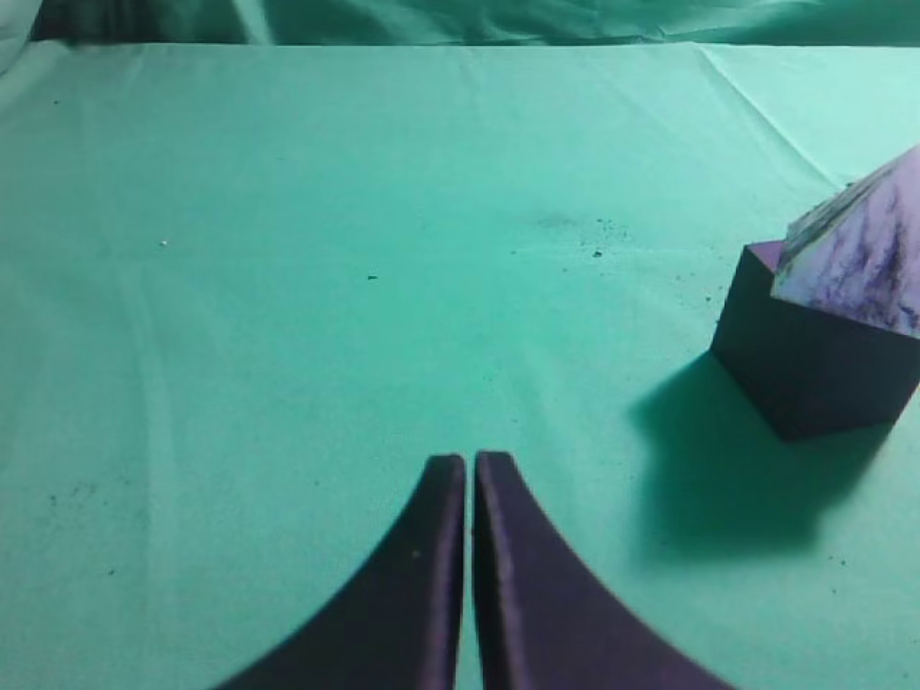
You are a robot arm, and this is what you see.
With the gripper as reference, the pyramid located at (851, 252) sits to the right.
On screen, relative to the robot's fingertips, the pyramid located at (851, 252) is higher.
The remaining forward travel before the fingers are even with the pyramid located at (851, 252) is 14.8 centimetres.
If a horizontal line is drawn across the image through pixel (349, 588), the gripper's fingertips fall above it.
